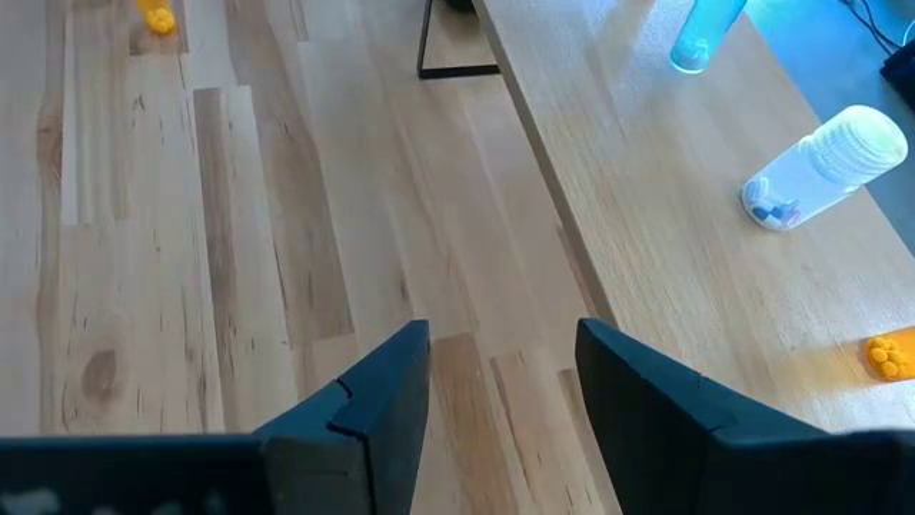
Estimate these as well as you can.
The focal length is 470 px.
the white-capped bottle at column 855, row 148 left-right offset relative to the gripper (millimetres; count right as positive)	156
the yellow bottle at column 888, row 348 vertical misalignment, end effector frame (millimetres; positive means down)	61
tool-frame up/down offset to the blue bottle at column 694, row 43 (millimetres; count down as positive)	-78
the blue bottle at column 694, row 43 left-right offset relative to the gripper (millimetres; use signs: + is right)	121
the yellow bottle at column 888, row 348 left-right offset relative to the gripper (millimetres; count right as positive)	190
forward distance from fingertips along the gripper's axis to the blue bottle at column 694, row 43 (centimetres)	19.8
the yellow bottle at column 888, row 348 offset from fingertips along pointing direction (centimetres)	9.4
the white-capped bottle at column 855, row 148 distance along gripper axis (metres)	0.106
